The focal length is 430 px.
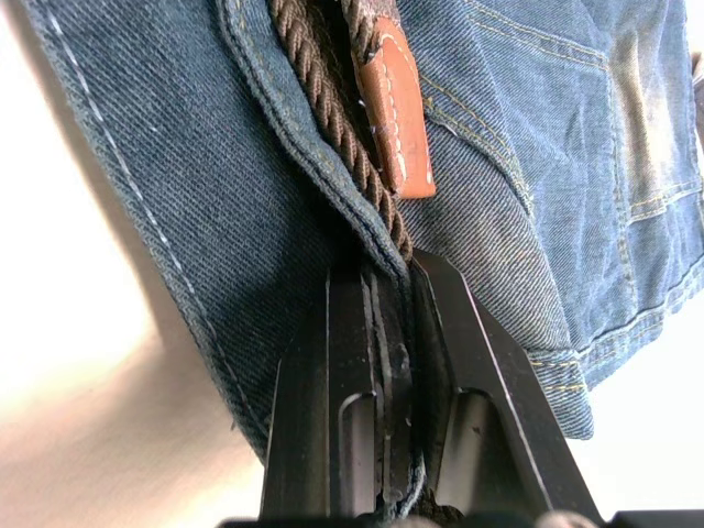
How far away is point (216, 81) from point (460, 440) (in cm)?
7.4

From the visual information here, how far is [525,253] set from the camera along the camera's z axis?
0.109 m

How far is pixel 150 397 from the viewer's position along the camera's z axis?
0.082 m

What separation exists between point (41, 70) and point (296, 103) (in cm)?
4.3

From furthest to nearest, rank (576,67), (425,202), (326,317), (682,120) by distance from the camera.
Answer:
(682,120) > (576,67) > (425,202) > (326,317)

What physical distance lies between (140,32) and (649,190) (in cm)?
26.2

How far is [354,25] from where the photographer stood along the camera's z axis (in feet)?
0.271

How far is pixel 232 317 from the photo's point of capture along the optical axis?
8.3 cm

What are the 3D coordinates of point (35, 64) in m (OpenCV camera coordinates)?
(-0.053, -0.034, 0.072)

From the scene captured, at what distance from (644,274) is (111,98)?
256 mm

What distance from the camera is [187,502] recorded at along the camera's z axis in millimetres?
86

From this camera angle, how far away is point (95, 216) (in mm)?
77

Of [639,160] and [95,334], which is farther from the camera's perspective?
[639,160]

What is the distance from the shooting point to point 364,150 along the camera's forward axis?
89 millimetres

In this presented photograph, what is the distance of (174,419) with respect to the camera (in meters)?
0.084

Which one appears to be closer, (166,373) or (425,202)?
(166,373)

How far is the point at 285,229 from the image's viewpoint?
0.087 meters

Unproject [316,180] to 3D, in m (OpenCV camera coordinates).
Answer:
(-0.007, -0.016, 0.083)

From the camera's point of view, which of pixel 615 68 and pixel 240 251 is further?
pixel 615 68

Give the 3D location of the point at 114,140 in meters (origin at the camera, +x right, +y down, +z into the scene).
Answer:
(-0.040, -0.021, 0.074)

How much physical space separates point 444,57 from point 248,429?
99 millimetres

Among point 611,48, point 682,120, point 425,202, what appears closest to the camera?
point 425,202

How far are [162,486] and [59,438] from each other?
21mm
